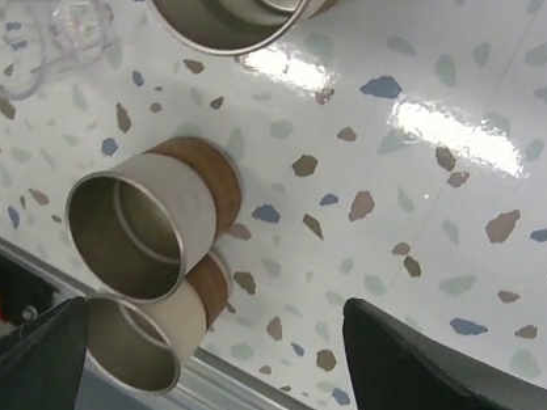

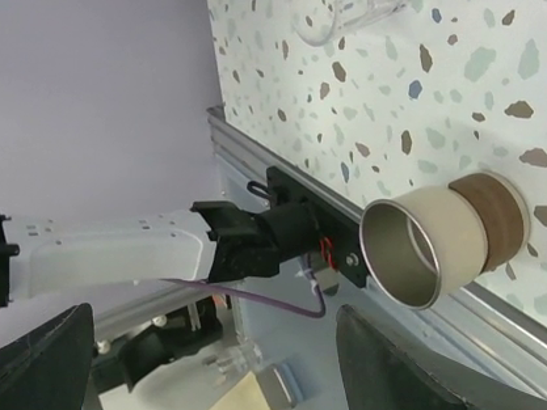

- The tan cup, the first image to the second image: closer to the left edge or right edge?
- right edge
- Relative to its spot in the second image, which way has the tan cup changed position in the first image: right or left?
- left
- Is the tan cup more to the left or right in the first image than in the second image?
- left
